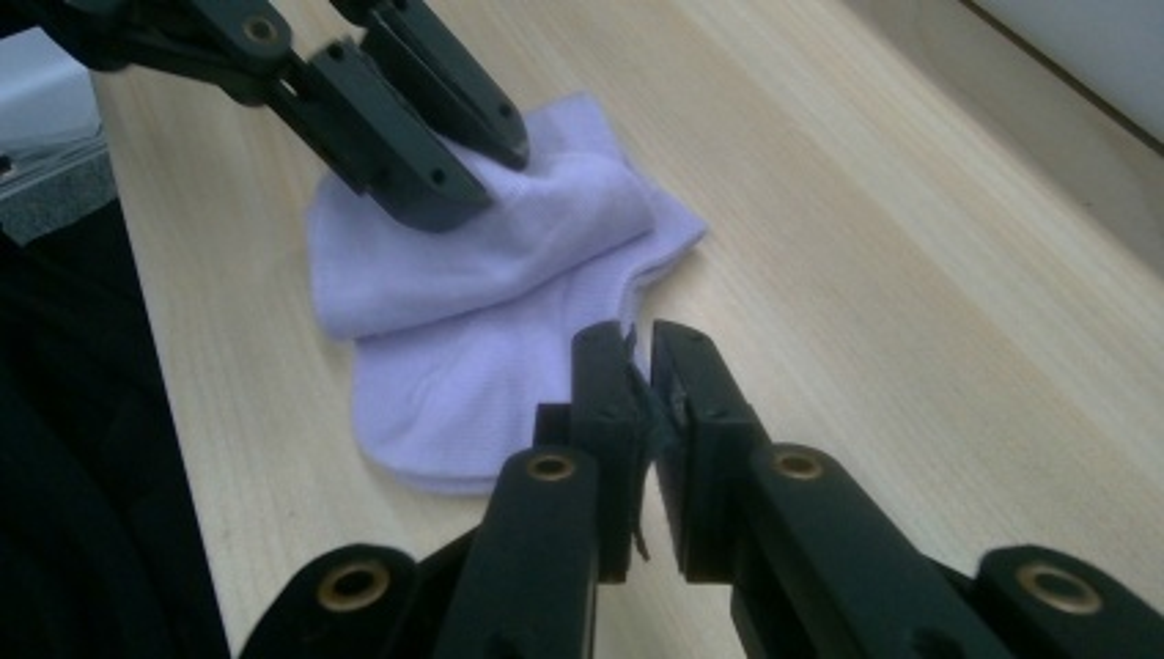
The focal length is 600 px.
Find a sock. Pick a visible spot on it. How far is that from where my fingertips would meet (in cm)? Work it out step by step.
Where the fingertips would meet: at (628, 364), depth: about 11.2 cm
Sock: at (454, 295), depth: about 14.0 cm
Forward = object depth - fingertip depth = 14.0 - 11.2 = 2.8 cm
Right of the fingertips: about -3.9 cm
Down from the fingertips: about -1.5 cm
Total distance = sqrt(forward^2 + right^2 + down^2) = sqrt(2.8^2 + (-3.9)^2 + (-1.5)^2) = 5.0 cm
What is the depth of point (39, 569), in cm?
21.5
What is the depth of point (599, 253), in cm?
14.1
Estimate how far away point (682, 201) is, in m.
0.17
